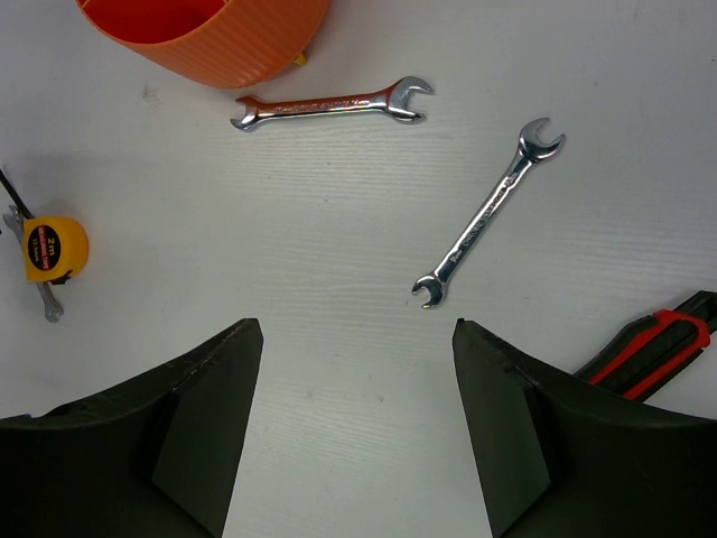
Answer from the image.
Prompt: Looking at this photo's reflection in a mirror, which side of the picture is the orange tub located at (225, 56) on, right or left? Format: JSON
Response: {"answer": "right"}

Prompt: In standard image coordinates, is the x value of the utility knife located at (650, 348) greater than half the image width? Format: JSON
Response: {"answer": "yes"}

